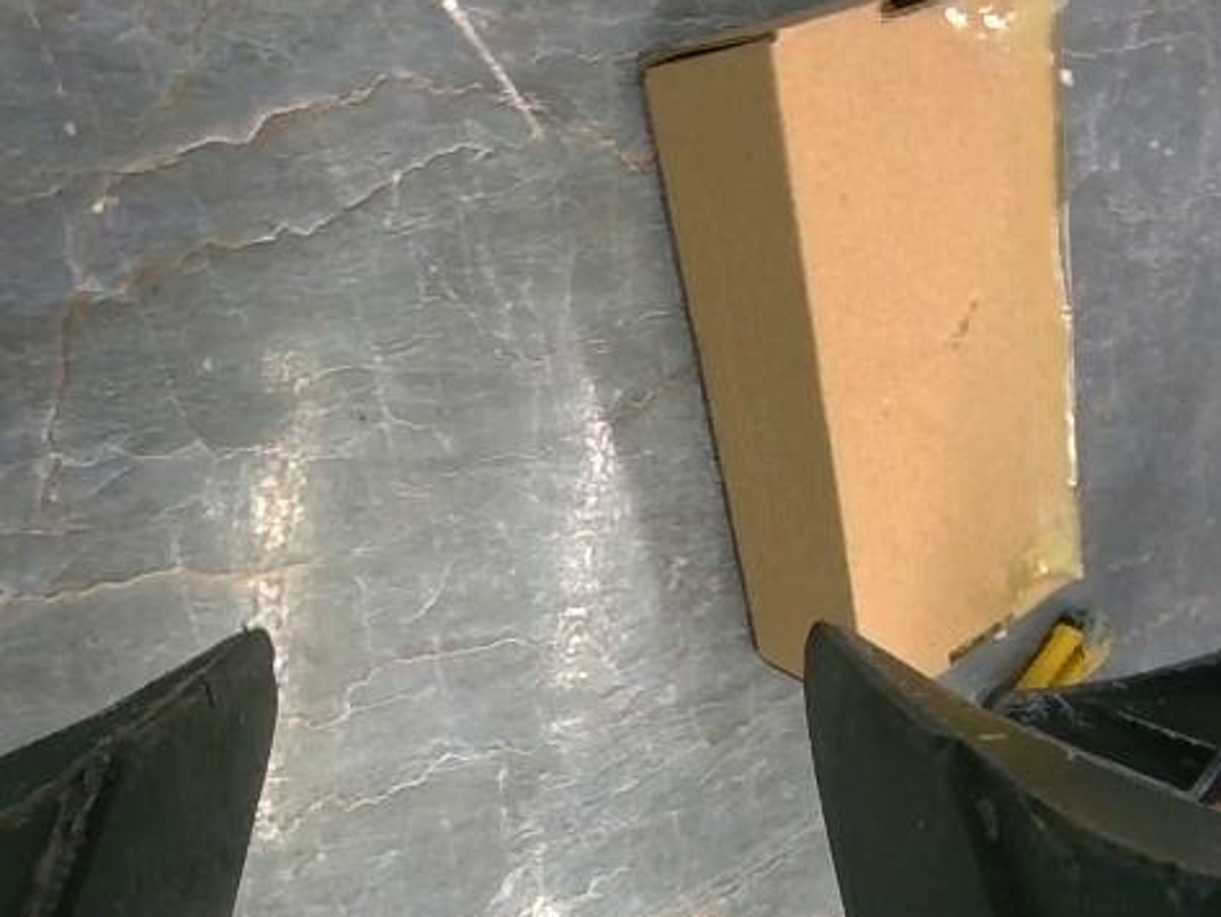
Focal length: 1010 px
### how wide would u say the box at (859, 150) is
104 millimeters.

